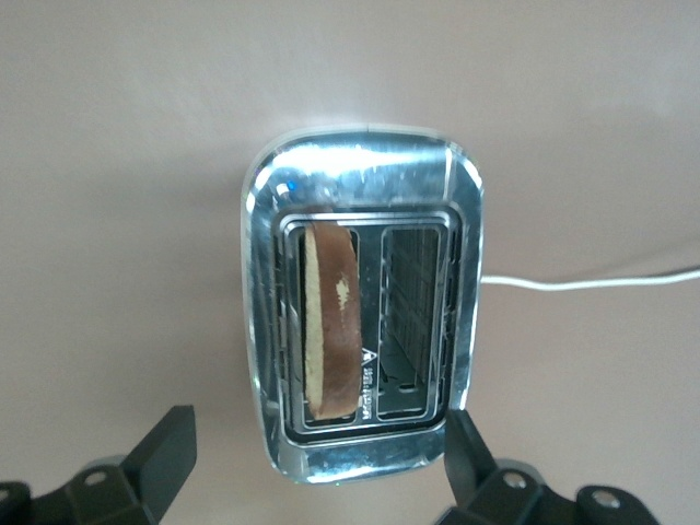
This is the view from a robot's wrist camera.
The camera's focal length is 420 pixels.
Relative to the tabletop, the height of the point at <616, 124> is 0 mm.
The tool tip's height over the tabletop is 294 mm.
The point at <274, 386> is 184 mm above the tabletop.
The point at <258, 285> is 184 mm above the tabletop.
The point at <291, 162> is 185 mm above the tabletop.
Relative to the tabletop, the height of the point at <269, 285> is 185 mm.
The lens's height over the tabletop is 434 mm.
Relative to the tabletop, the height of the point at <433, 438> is 183 mm.
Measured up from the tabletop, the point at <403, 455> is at 184 mm.
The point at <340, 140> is 183 mm above the tabletop.
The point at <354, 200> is 188 mm above the tabletop.
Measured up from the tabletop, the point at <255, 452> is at 0 mm.
